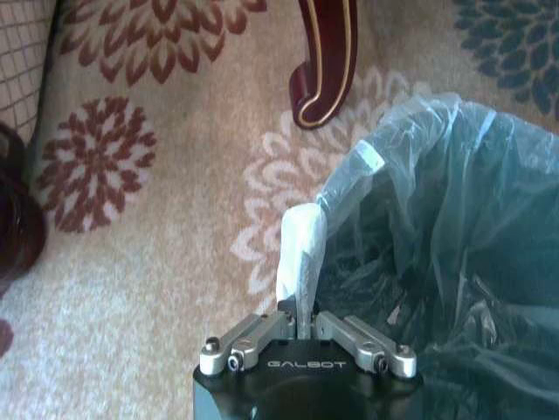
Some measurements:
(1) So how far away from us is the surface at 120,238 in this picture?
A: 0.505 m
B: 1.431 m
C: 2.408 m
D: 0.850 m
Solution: A
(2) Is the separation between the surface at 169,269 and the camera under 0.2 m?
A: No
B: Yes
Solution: A
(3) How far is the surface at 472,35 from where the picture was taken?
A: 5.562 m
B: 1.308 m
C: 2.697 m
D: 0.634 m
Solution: D
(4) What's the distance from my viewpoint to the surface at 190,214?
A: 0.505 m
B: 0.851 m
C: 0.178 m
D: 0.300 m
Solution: A
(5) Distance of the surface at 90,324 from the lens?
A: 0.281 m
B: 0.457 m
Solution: B
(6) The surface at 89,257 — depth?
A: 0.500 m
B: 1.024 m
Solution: A
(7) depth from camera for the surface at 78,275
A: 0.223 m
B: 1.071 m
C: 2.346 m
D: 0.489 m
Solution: D
